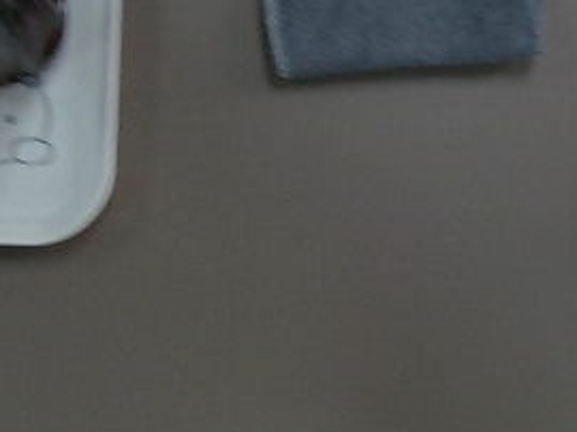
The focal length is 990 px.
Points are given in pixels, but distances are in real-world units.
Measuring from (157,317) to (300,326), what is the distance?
0.065m

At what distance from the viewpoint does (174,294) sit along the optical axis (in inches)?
18.09

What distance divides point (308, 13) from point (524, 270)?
0.153 meters

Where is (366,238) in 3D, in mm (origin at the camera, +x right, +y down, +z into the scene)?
(36, 10, 455)

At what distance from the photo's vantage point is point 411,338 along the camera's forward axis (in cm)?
45.3

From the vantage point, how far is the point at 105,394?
46.1 centimetres

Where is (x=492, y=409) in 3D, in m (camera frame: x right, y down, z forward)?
(0.094, 0.090, 0.451)

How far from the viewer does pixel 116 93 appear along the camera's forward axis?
45.7 cm

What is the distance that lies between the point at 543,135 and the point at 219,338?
17.7 cm

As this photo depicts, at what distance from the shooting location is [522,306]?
45.0 centimetres

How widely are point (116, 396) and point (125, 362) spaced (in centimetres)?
1.6

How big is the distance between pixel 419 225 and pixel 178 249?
111 millimetres

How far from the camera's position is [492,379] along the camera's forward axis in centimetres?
45.1

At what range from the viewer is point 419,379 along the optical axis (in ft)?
1.486

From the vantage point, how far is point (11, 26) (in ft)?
1.327

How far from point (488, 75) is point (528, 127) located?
0.030m

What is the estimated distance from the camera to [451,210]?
0.452 meters

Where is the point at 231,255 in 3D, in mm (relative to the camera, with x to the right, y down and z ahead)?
(-25, 18, 458)
